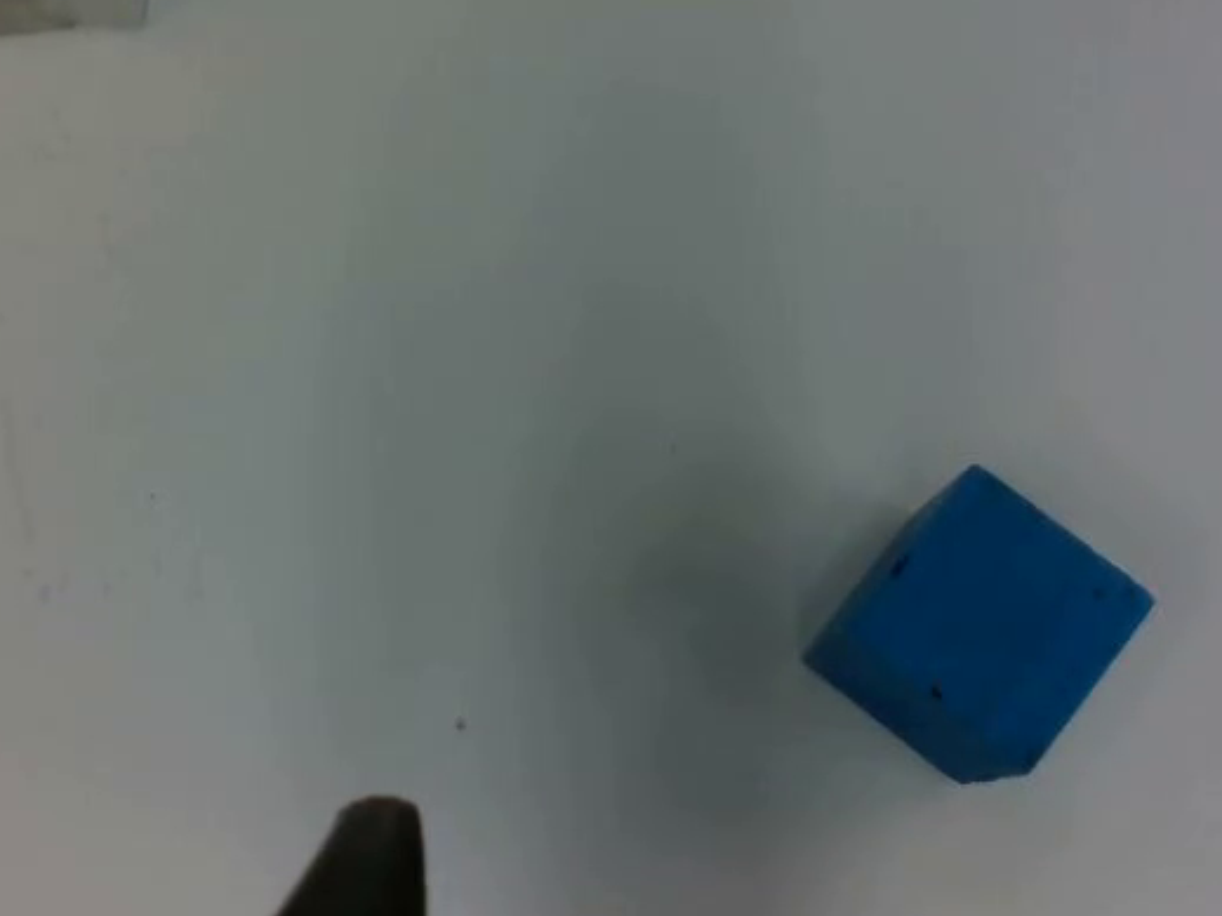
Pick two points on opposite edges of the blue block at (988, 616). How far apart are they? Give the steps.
Real span ≈ 6.5 cm
Edges: (898, 737), (1058, 525)
Span in the image = √((1058 − 898)² + (737 − 525)²) = 266 px
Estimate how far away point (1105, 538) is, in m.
0.36
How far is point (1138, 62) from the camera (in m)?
0.40
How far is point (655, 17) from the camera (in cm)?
40.4
